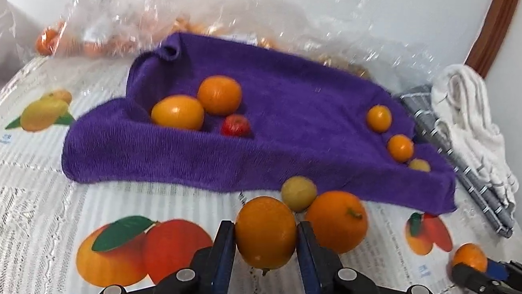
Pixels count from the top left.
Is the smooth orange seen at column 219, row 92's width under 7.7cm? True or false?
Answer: True
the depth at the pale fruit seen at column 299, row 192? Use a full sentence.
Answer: Along the camera's viewing axis, the pale fruit seen at column 299, row 192 is 16.1cm out.
